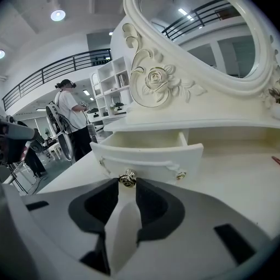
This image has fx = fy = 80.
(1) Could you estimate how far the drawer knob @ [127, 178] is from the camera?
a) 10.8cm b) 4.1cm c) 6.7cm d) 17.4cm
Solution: a)
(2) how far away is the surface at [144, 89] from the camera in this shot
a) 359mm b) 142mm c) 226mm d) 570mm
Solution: c)
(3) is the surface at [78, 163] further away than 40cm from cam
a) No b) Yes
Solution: a)
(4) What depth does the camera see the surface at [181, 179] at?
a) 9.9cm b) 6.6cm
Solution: a)
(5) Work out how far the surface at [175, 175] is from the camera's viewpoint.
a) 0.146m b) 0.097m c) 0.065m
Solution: b)
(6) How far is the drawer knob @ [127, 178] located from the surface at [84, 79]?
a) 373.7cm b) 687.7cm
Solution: a)
